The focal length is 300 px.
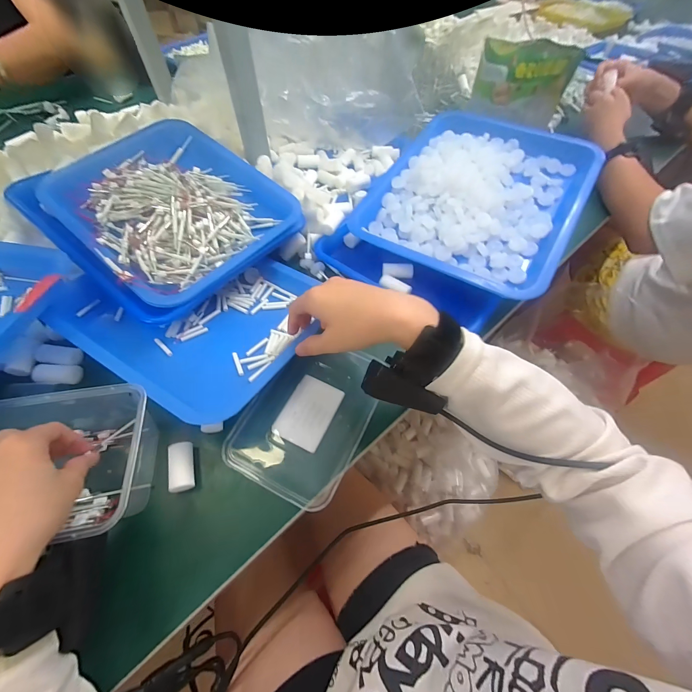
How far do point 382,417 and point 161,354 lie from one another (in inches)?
9.71

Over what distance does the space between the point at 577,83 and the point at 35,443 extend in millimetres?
1217

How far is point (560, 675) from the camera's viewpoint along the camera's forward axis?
0.638ft

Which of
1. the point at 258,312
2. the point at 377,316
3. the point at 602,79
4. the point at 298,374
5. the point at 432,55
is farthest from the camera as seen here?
the point at 432,55

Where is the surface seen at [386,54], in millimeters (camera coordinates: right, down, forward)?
(67, -483, 503)

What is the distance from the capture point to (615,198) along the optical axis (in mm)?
506

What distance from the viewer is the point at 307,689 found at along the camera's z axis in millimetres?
376

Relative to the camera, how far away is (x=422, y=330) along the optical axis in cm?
23.0

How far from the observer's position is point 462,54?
80.4 centimetres

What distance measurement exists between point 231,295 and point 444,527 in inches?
25.32

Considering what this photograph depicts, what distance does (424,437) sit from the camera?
2.199ft

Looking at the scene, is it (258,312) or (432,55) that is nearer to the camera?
(258,312)

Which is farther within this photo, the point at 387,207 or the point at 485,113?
the point at 485,113

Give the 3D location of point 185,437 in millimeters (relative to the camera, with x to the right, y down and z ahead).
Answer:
(-160, 92, 304)

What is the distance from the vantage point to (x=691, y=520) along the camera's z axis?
7.05 inches

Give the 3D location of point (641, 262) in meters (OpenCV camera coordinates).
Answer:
(0.675, -0.191, 0.691)

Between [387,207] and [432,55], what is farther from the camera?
[432,55]

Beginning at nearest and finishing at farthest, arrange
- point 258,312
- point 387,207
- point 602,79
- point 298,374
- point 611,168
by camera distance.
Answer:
point 298,374, point 258,312, point 387,207, point 611,168, point 602,79

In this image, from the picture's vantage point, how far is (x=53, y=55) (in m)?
0.727

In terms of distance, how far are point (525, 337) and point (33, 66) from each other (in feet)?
4.250

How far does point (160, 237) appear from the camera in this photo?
1.184 ft

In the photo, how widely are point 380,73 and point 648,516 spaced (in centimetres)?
67.3

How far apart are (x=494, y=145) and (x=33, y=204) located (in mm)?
648
